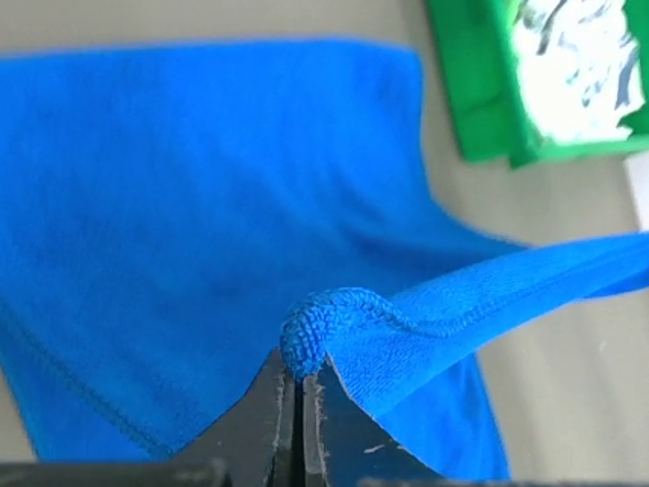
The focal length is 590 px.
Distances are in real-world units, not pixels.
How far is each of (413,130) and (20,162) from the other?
0.260m

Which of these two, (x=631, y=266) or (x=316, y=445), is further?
(x=631, y=266)

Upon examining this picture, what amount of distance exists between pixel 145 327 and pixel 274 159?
121mm

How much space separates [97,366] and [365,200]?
0.641 feet

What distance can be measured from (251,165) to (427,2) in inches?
9.24

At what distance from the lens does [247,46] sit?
0.325 m

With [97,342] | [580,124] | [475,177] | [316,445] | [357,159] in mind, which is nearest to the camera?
[316,445]

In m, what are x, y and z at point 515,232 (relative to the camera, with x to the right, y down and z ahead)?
(0.156, -0.009, 0.496)

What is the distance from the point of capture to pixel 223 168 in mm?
300

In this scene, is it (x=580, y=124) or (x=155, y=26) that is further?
(x=580, y=124)

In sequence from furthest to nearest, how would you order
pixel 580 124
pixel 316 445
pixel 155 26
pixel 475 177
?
pixel 580 124, pixel 475 177, pixel 155 26, pixel 316 445

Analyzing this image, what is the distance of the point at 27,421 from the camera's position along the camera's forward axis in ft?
0.712

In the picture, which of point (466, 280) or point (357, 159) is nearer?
point (466, 280)

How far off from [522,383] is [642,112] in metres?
0.387

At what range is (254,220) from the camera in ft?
1.007

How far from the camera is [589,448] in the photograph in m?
0.522

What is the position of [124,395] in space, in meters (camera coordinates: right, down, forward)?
(-0.080, 0.061, 0.230)

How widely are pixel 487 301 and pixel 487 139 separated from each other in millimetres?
268

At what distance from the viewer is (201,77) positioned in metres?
0.301

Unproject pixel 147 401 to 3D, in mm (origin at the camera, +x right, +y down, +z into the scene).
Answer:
(-72, 64, 232)

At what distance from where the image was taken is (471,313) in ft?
0.615

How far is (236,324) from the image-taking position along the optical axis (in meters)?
0.276

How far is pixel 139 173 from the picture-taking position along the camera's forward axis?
26.9 centimetres
